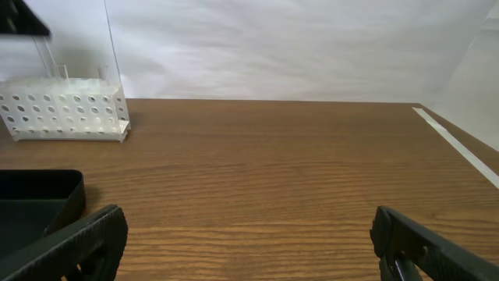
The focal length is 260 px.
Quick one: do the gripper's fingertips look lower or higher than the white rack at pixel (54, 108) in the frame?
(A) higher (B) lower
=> (B) lower
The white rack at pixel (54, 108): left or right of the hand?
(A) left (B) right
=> (A) left
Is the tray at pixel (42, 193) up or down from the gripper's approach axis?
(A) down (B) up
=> (A) down
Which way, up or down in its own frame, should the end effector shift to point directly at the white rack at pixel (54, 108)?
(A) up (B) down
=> (B) down
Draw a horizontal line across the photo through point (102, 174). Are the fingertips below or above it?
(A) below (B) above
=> (A) below
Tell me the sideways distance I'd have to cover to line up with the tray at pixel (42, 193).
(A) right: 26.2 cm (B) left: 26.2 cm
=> (B) left: 26.2 cm
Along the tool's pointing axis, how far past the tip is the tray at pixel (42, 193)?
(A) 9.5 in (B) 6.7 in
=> (B) 6.7 in
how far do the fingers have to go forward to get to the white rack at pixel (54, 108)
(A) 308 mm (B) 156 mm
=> (A) 308 mm
